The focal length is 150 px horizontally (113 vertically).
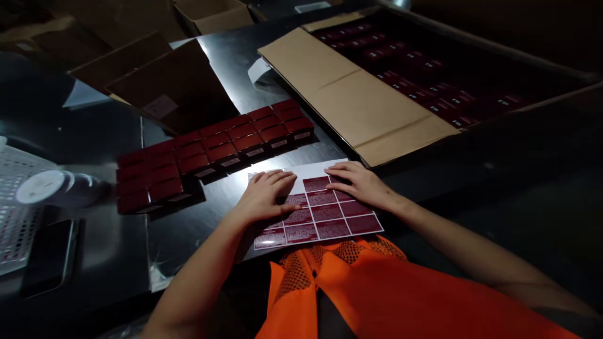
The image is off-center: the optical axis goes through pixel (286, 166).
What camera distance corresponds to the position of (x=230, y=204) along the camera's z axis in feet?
1.08

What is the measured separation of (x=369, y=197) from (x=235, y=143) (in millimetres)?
303

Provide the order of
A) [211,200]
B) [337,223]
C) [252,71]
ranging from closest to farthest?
[337,223] < [211,200] < [252,71]

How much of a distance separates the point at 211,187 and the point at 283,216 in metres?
0.19

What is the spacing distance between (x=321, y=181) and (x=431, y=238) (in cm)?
21.3

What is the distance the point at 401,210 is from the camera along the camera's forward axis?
9.60 inches

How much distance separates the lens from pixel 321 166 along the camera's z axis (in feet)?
1.15

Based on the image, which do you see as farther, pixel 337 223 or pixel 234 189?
pixel 234 189

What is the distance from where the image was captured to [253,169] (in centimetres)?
36.9

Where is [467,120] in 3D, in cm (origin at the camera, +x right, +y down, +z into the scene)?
(39.8, -13.4, 32.6)

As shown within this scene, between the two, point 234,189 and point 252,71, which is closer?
point 234,189

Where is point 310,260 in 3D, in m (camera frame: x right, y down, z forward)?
(0.047, 0.250, 0.300)

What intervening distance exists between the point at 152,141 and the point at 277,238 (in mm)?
490

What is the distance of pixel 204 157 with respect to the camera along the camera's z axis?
32.0cm

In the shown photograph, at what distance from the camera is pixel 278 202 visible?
318mm

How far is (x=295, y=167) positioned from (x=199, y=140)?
9.34 inches

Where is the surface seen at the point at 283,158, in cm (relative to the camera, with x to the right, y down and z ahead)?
(-0.8, -2.7, 37.4)

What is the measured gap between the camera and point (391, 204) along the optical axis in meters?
0.25

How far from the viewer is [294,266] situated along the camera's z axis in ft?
0.98

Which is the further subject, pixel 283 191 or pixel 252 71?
pixel 252 71

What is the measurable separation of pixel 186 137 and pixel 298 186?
30.6 centimetres

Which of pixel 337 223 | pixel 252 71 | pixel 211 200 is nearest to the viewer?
pixel 337 223

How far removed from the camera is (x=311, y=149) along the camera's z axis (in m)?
0.38
